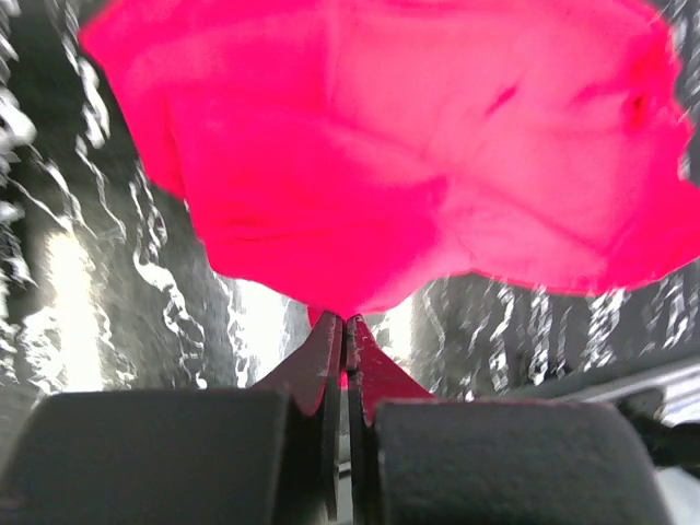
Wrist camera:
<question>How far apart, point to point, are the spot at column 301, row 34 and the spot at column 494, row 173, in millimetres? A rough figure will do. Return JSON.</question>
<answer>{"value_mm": 229}</answer>
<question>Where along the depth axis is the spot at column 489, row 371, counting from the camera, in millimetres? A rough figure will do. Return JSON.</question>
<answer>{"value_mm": 478}</answer>
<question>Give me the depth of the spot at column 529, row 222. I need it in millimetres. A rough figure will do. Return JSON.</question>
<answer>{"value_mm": 452}</answer>
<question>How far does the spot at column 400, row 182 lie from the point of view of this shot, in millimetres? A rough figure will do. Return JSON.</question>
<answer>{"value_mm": 371}</answer>
